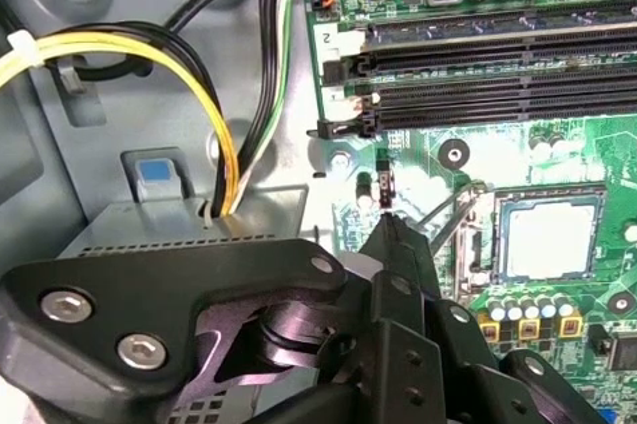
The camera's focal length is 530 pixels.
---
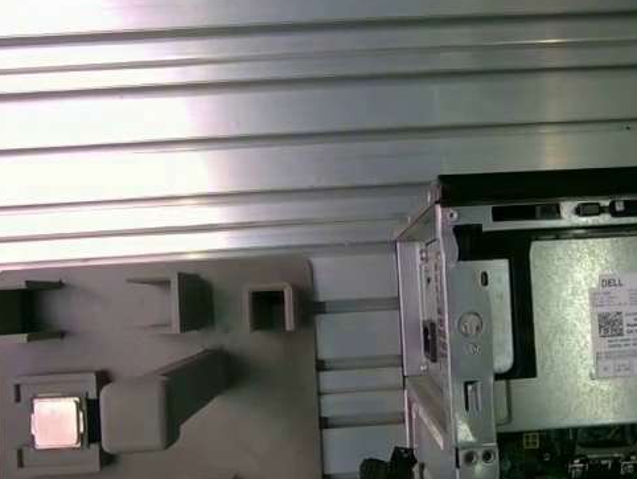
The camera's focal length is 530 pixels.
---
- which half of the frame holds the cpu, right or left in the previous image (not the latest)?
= right
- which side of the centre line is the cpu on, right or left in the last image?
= left
